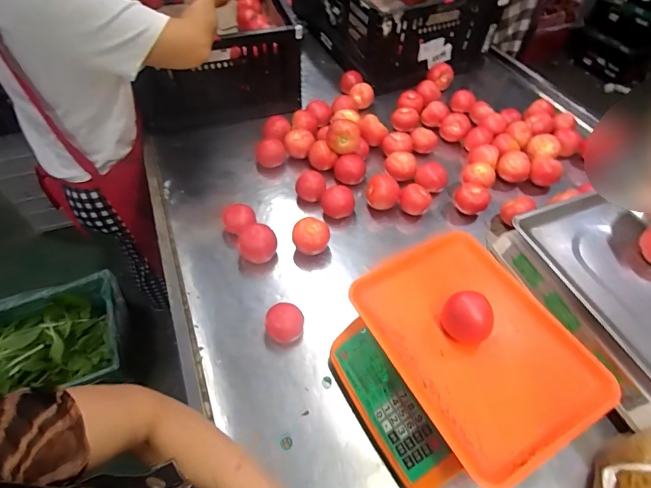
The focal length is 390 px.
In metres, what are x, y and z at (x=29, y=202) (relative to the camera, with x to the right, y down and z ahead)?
(-1.370, -0.191, 1.749)

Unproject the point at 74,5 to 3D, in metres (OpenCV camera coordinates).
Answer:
(-0.422, -0.400, 0.631)

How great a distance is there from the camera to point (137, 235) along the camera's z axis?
3.423ft

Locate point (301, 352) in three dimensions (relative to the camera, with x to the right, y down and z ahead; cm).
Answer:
(-3.9, 17.6, 63.5)

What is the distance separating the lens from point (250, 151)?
0.94m

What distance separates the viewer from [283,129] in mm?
928

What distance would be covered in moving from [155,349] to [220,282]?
0.97m

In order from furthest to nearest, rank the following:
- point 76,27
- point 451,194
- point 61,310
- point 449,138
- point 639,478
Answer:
point 61,310 > point 449,138 > point 451,194 > point 76,27 > point 639,478

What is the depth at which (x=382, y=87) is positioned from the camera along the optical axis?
1.07 m

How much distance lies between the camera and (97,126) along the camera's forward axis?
31.86 inches

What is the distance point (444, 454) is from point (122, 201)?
87.0 centimetres

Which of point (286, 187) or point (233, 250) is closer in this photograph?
point (233, 250)

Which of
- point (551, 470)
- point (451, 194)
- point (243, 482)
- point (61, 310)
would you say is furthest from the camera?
point (61, 310)

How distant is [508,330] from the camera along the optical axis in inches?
21.63

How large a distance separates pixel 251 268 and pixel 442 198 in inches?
16.96

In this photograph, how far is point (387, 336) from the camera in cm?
54.0

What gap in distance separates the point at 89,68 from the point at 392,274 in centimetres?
66.4

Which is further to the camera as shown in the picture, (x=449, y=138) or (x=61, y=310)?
(x=61, y=310)

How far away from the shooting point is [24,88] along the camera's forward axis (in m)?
0.74

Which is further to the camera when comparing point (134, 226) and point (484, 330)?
point (134, 226)

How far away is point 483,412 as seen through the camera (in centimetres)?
48.0

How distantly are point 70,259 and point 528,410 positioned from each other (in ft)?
6.55

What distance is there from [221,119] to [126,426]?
0.83 m
